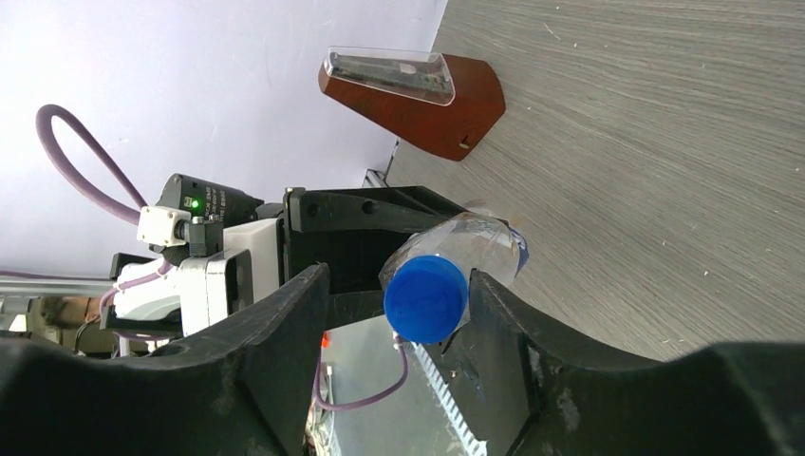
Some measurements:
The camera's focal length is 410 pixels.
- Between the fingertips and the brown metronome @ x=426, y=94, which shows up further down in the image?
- the fingertips
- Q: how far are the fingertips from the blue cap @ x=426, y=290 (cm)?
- about 1.2 centimeters
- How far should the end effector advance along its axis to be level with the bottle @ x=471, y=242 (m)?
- about 0.048 meters
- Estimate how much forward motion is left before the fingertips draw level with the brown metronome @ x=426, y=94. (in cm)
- about 31.4 centimeters
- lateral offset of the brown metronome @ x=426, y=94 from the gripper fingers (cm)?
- 2.6 centimeters to the right
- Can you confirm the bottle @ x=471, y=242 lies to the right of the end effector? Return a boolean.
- true
